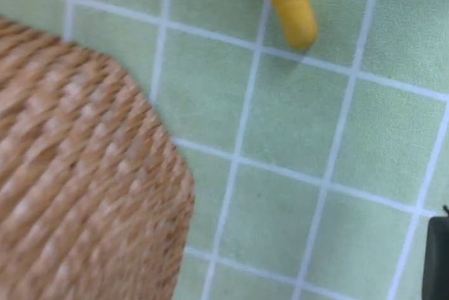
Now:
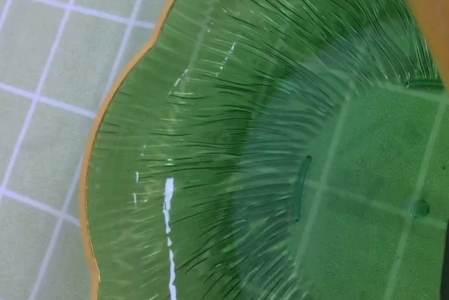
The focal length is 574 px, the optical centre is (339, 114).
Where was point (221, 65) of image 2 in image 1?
out of view
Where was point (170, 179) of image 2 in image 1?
out of view
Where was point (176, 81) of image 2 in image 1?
out of view
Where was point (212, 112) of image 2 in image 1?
out of view
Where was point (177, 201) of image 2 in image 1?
out of view
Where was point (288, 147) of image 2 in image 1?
out of view
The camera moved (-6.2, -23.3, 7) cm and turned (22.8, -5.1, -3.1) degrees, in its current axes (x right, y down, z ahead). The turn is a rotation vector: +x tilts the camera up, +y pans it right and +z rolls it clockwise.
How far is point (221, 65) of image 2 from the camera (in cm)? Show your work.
In image 1: out of view, so can't triangulate
Depth ≈ 25.0 cm
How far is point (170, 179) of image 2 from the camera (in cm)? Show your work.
In image 1: out of view, so can't triangulate
Depth ≈ 24.4 cm
